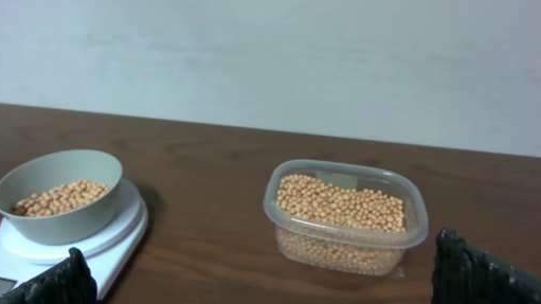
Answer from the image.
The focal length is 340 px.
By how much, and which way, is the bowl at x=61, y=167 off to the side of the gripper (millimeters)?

222 left

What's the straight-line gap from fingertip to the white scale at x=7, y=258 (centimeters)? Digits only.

34.8

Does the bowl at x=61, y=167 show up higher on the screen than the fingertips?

yes

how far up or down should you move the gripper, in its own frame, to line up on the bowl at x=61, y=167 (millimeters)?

106 down

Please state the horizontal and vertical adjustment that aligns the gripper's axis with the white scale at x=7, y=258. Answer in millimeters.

243 left / 162 down

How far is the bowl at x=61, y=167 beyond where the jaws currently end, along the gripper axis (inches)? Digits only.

11.0

